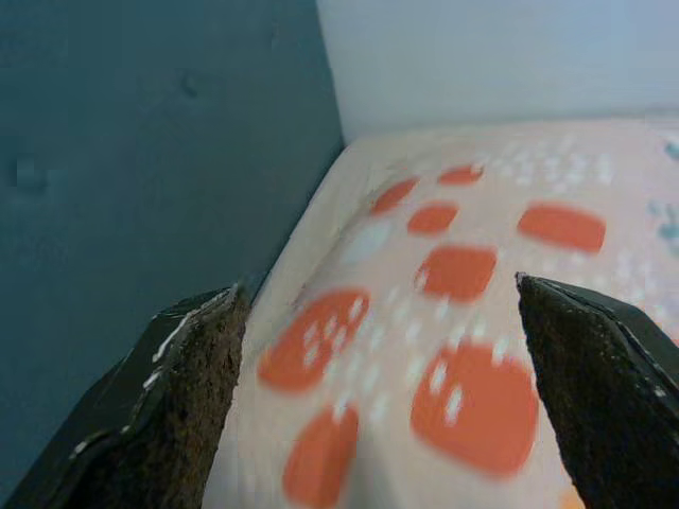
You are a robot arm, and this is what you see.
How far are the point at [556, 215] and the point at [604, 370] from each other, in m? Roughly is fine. The distance is about 0.29 m.
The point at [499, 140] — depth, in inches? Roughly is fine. Roughly 18 in.
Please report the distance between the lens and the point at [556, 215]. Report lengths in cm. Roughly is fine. Roughly 33 cm from the viewpoint.
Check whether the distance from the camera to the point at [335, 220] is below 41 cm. no
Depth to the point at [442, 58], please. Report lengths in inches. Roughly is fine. 32 in from the camera.
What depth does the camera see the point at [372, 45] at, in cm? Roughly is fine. About 83 cm from the camera.
